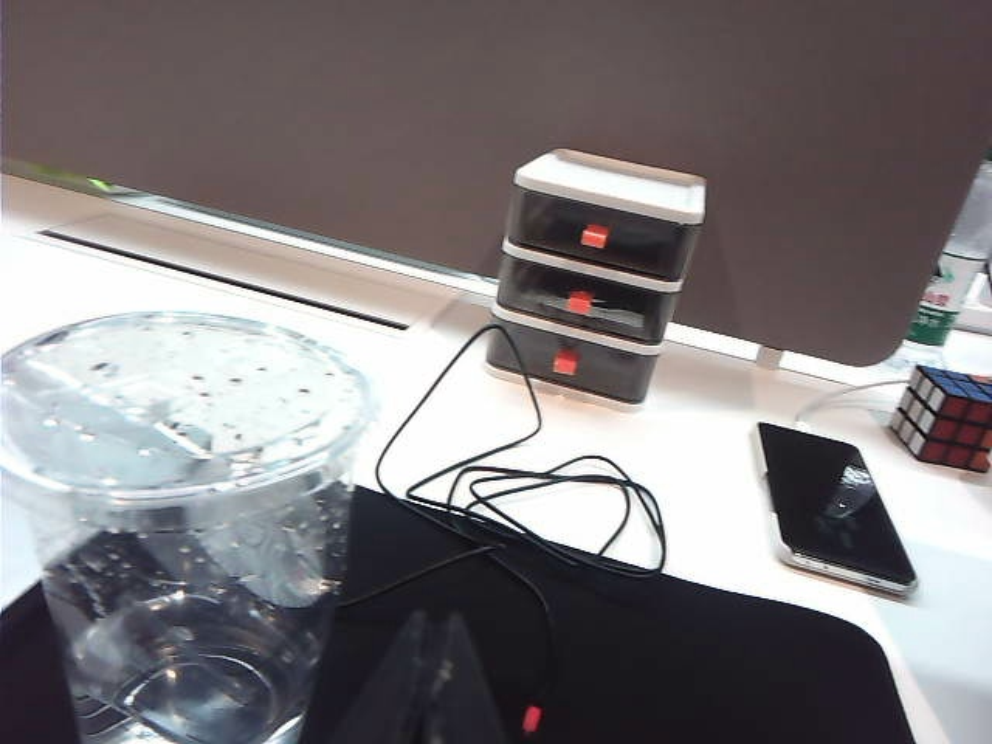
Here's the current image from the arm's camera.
Distance from the claw tips to the cup is estimated at 95 millimeters.
